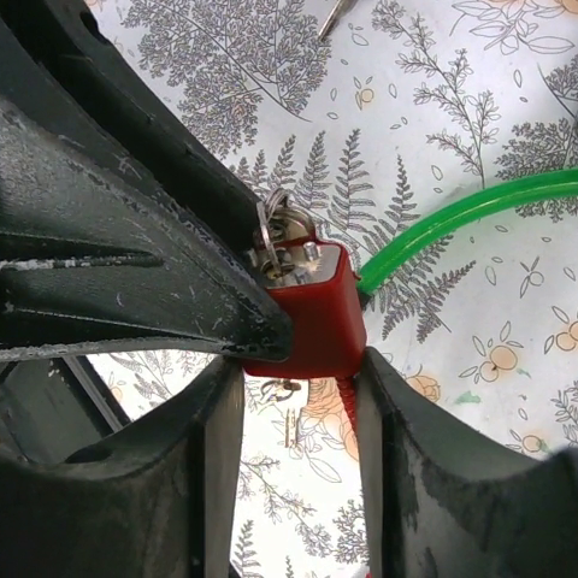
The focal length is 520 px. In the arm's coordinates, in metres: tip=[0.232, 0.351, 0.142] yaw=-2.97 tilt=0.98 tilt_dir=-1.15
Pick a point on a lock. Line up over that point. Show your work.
Lock: pixel (310, 282)
Where the gripper would land: (299, 358)
Error right in the image ≈ 0.013 m
Error up in the image ≈ 0.019 m
Image right, in the arm's axes = (cos(yaw), sin(yaw)) = (cos(-2.97), sin(-2.97)) = (-0.985, -0.171)
Image up, in the arm's axes = (-sin(yaw), cos(yaw)) = (0.171, -0.985)
Move = error right * image right + error up * image up = 0.013 * (-0.985, -0.171) + 0.019 * (0.171, -0.985) = (-0.010, -0.021) m
Target = tip + move = (0.232, 0.351) + (-0.010, -0.021) = (0.222, 0.330) m
Distance to move = sqrt((-0.010)^2 + (-0.021)^2) = 0.023 m
Lined up before moving (within 0.02 m)? 0.023 >= 0.02, so no
